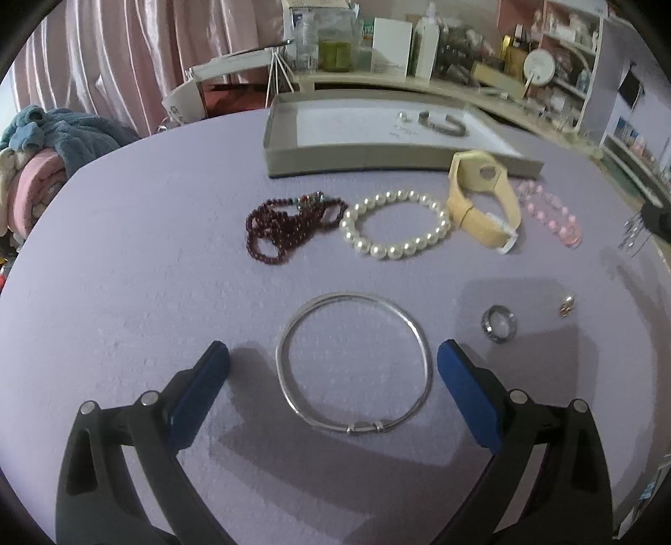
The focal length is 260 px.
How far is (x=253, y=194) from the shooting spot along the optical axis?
186 mm

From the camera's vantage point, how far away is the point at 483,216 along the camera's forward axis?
14.7 cm

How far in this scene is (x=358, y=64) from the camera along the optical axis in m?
0.554

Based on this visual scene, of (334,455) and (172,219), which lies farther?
(172,219)

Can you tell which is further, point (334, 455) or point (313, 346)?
point (313, 346)

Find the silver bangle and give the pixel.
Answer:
[354, 362]

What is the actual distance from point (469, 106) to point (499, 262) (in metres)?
0.316

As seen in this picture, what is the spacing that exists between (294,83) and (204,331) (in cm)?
64.0

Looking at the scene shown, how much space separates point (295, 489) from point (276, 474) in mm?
10

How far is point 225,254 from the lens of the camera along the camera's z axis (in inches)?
5.96

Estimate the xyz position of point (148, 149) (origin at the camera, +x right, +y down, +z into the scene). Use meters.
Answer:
(-0.274, -0.184, 0.272)

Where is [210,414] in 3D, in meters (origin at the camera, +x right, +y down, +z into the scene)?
(-0.057, 0.065, 0.096)

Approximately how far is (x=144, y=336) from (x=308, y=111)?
0.325m

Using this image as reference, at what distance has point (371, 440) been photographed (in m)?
0.092

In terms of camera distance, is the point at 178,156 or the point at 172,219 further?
the point at 178,156

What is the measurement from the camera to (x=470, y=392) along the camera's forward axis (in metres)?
0.076

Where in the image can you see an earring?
(566, 305)

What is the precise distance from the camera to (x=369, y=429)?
0.309 ft

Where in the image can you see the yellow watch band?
(482,201)

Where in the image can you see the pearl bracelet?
[394, 224]

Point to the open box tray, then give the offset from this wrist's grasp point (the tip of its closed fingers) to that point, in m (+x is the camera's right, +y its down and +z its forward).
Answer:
[377, 155], offset (0.035, -0.131, 0.061)

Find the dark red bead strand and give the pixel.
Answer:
(289, 226)

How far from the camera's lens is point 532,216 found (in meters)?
0.181
